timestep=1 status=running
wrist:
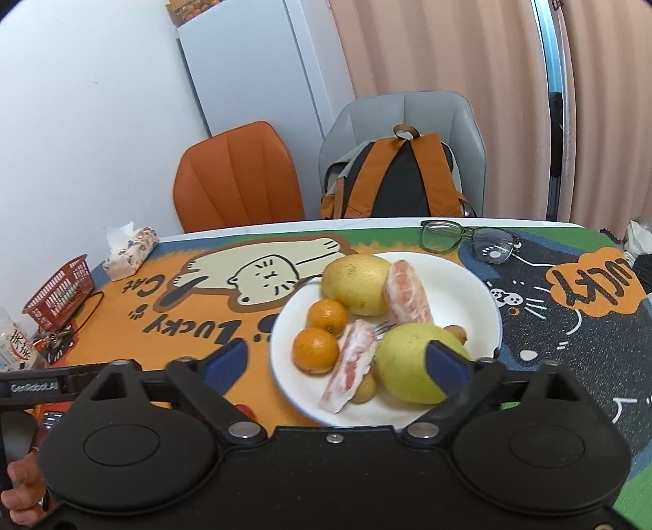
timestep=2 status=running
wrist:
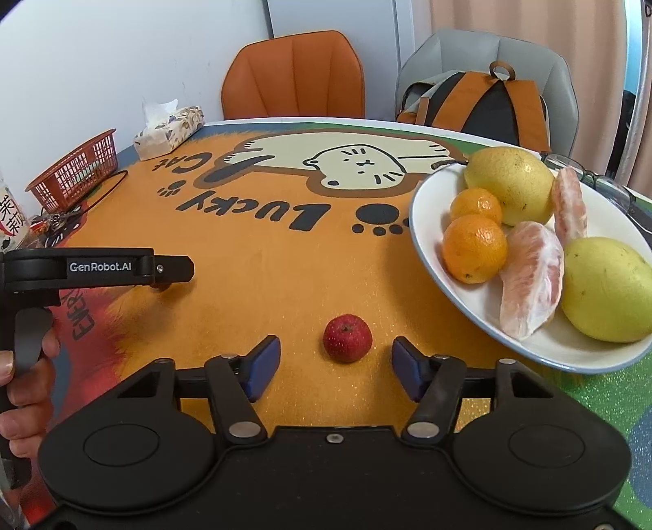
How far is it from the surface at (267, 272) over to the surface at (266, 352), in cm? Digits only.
11.4
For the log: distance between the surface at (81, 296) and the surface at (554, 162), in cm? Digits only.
56.0
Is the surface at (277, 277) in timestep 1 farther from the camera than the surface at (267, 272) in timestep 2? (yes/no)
Yes
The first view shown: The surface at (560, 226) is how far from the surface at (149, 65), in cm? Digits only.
132.8
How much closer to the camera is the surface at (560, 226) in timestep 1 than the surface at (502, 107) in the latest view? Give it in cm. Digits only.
14.4
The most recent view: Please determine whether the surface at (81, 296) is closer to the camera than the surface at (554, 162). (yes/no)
Yes
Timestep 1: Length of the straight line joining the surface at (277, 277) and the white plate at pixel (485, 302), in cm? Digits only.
27.9
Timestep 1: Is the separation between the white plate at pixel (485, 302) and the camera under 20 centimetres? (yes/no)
No
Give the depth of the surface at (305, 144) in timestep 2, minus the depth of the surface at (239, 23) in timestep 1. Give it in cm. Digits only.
-40.5
